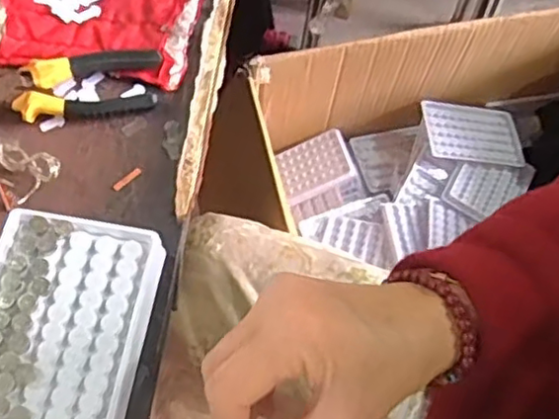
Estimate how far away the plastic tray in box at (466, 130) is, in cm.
81.6
